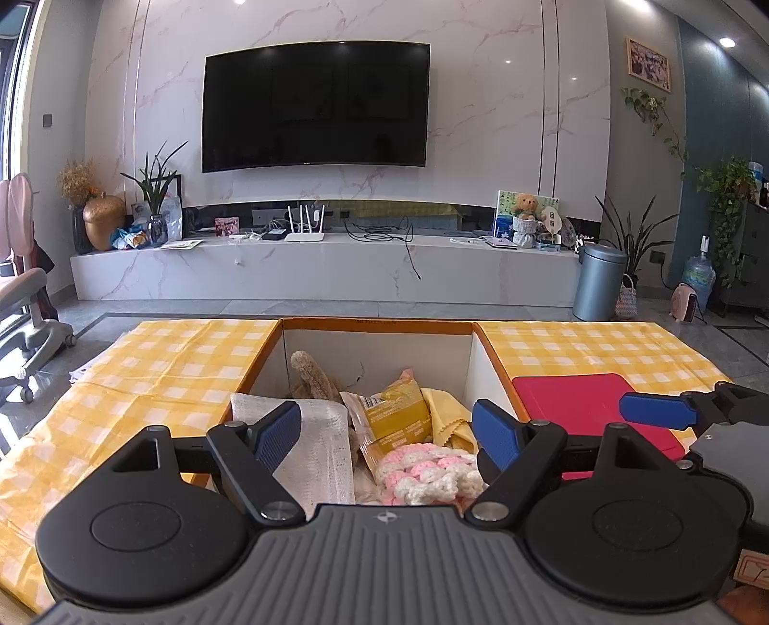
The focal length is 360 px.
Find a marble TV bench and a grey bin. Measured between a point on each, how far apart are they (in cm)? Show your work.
Marble TV bench: at (327, 265), depth: about 164.9 cm
Grey bin: at (599, 281), depth: about 152.7 cm
Gap across the image: about 131.1 cm
Depth gap = 164.9 - 152.7 = 12.2 cm
Distance = sqrt(gap across the image^2 + depth gap^2) = sqrt(131.1^2 + 12.2^2) = 131.7 cm
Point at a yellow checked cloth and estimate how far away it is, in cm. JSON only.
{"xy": [591, 351], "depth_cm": 53.2}
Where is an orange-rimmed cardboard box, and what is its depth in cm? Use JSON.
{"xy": [375, 326], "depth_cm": 36.0}
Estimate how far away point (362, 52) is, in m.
1.353
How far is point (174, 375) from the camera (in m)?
0.435
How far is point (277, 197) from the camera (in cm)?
173.6
